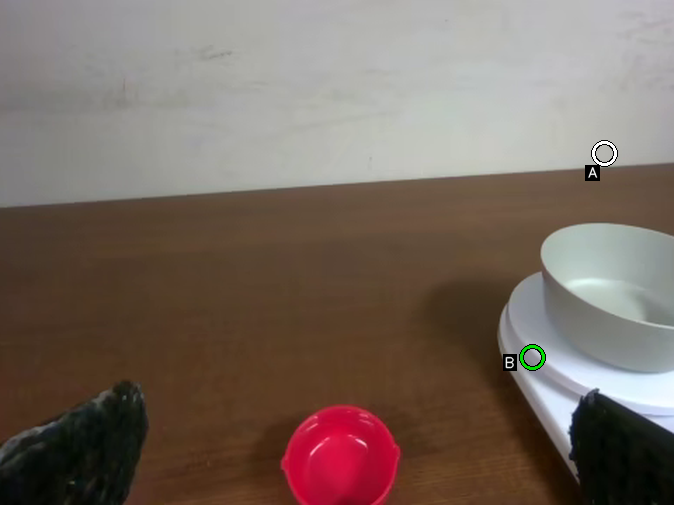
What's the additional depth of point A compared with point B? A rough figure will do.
Around 36 cm.
